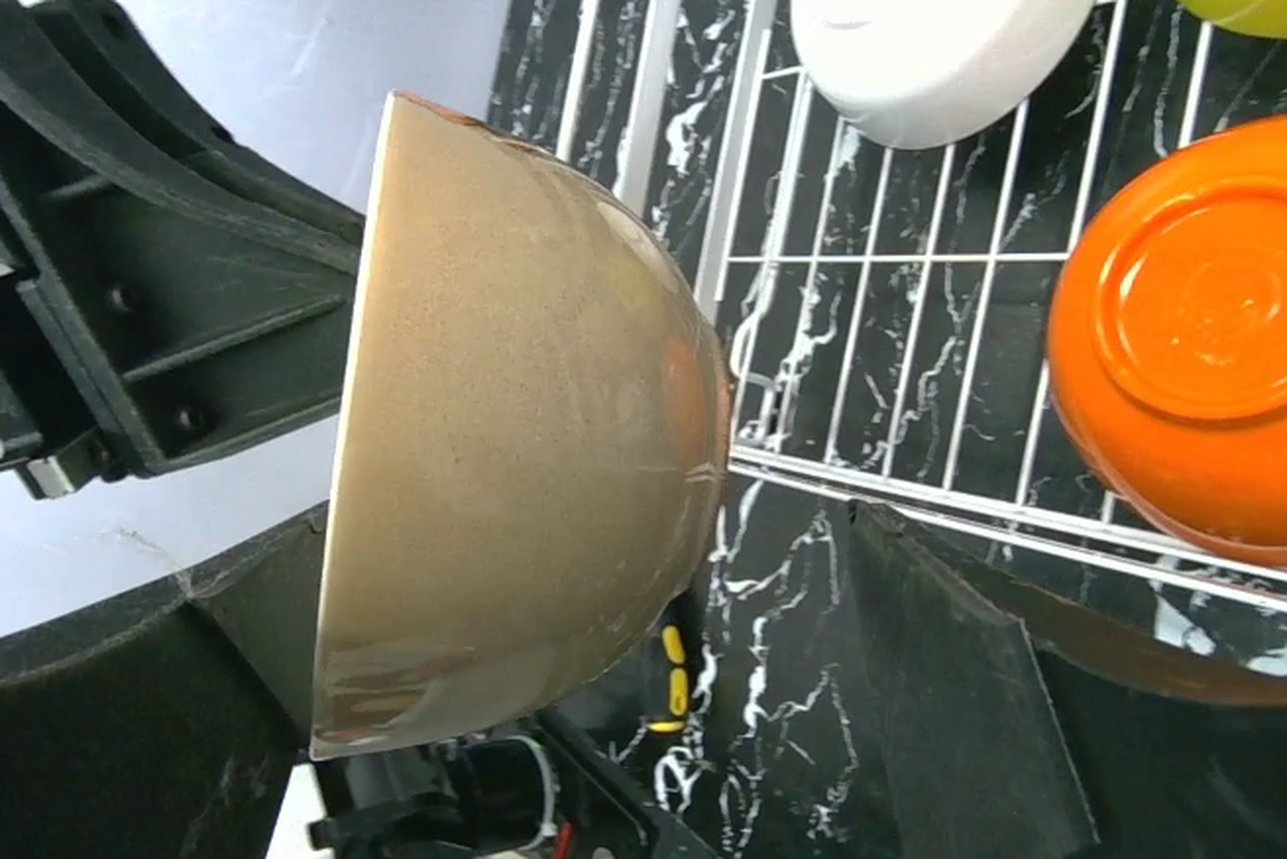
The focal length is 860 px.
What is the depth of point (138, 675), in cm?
8.2
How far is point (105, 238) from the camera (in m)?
0.178
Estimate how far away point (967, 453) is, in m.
0.338
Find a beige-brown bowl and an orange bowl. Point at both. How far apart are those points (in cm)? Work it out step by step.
Beige-brown bowl: pixel (537, 405), depth ≈ 11.8 cm
Orange bowl: pixel (1266, 346), depth ≈ 18.2 cm
Offset in the image plane ≈ 14.9 cm
Depth offset = 18.2 - 11.8 = 6.4 cm
Straight-line distance = sqrt(offset in the image plane^2 + depth offset^2) = sqrt(14.9^2 + 6.4^2) = 16.2 cm
